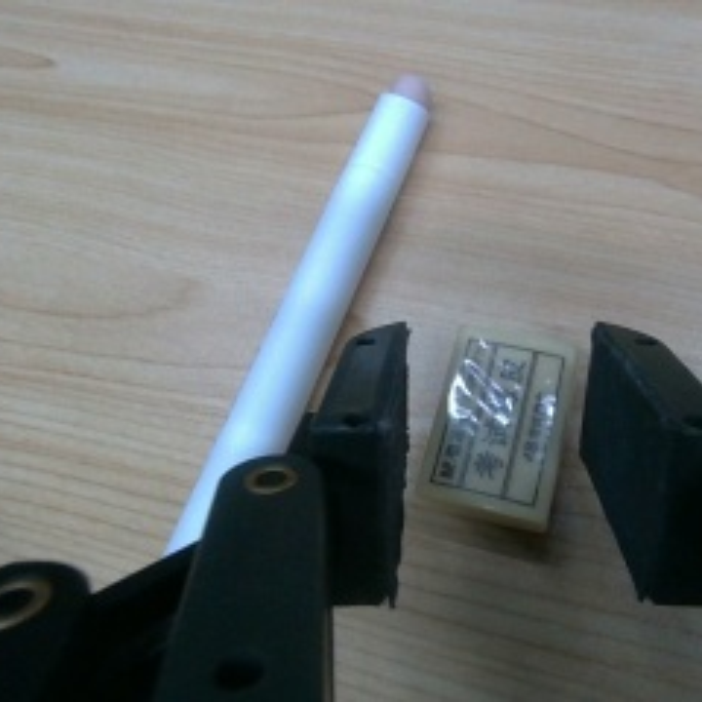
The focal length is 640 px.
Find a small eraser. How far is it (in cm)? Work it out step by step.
Position in the image: (492, 443)
Edge pixels: (479, 514), (523, 336)
Apparent size = √((523 - 479)² + (514 - 336)²) = 183 px
Actual size ≈ 3.2 cm
Depth = focal length × actual size / apparent size = 640 × 3.2 / 183 = 11.2 cm
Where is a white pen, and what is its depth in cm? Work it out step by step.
Position in the image: (273, 396)
Edge pixels: (278, 307), (333, 333)
Apparent size = √((333 - 278)² + (333 - 307)²) = 61 px
Actual size ≈ 1.2 cm
Depth = focal length × actual size / apparent size = 640 × 1.2 / 61 = 12.6 cm
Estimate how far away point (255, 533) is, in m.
0.062
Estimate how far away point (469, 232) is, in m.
0.139
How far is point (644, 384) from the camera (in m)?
0.080
